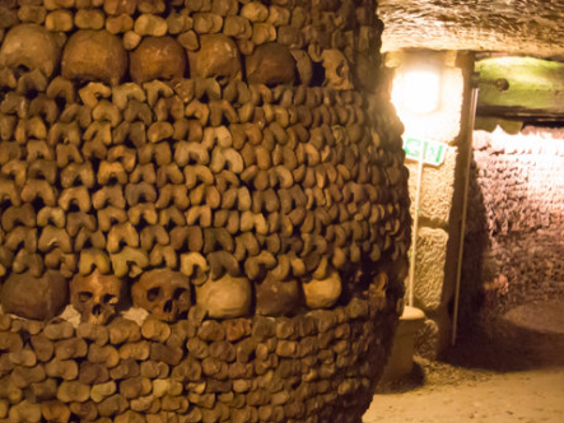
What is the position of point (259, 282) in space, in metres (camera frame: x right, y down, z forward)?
(-0.06, 0.17, 1.87)

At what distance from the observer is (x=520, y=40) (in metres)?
4.31

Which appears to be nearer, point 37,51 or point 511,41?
point 37,51

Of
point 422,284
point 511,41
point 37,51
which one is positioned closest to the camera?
point 37,51

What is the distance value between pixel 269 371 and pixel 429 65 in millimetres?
3515

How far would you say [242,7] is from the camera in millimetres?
1871

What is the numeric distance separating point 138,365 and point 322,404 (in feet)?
1.67

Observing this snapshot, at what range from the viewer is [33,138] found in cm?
170

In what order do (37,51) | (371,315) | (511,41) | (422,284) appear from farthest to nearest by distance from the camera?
(422,284) → (511,41) → (371,315) → (37,51)

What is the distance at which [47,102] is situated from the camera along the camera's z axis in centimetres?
170

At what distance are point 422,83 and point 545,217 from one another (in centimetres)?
322

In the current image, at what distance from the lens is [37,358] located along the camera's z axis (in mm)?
1717

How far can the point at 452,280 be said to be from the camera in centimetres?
545

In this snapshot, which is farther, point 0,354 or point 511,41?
point 511,41

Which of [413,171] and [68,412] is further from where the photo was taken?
[413,171]

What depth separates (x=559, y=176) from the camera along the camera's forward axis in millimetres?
7648

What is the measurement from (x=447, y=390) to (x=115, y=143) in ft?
12.3

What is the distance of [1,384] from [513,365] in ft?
14.8

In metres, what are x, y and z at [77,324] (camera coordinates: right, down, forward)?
(-0.47, 0.26, 1.75)

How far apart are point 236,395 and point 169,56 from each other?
0.81 meters

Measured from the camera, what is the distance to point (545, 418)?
171 inches

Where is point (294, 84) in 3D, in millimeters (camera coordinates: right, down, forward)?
(31, -320, 1974)

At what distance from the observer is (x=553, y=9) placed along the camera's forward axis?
3472 millimetres
